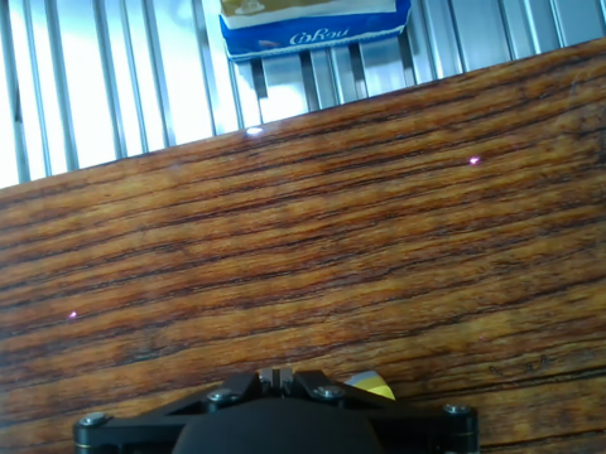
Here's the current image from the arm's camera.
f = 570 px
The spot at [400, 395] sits 437 mm from the camera.
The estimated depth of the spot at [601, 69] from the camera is 458 mm.
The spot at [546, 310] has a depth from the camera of 441 mm.
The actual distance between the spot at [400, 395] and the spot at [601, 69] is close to 299 mm.
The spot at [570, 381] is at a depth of 436 mm.
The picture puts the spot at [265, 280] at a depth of 446 mm.
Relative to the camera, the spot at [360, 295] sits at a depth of 444 mm.
